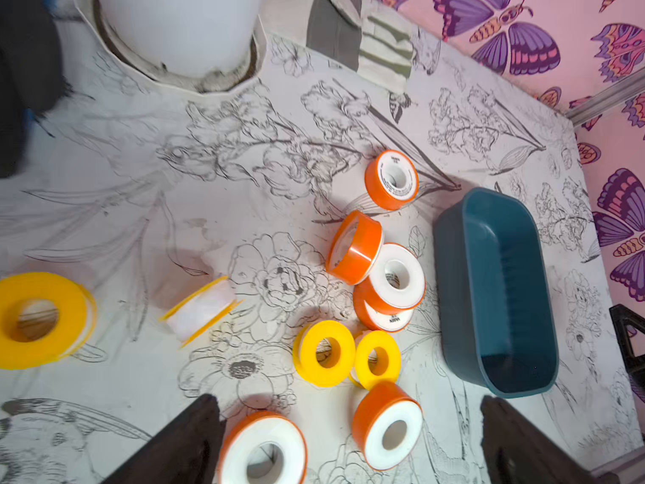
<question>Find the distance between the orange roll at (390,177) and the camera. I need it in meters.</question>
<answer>0.380m</answer>
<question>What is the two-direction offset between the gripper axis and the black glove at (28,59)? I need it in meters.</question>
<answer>0.243m to the left and 0.111m up</answer>
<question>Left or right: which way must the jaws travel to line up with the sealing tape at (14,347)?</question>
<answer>left</answer>
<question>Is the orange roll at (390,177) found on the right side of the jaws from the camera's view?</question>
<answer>yes</answer>
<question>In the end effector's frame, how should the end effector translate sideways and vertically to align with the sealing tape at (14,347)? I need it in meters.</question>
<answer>0.216m to the left and 0.046m down</answer>
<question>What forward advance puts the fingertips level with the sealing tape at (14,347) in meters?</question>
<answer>0.073m</answer>
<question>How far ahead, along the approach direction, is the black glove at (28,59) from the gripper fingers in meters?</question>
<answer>0.188m</answer>
